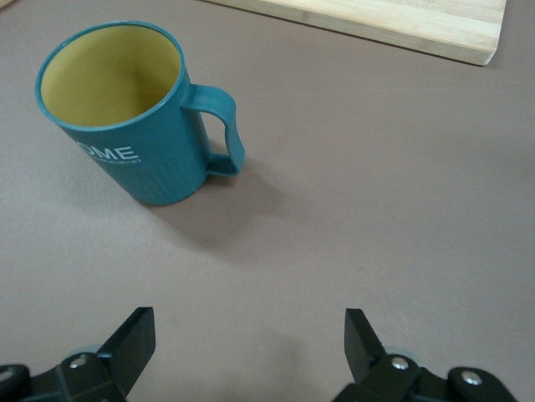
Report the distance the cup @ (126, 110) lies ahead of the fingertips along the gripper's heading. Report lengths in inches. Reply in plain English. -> Roughly 3.4 inches ahead of the tips.
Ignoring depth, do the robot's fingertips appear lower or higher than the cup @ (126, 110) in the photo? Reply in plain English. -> The robot's fingertips are lower in the photo.
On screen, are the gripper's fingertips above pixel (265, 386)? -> Yes.
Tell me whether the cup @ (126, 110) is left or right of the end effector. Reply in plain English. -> Left for the cup @ (126, 110).
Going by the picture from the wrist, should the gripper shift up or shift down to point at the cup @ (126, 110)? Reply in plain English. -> Up.
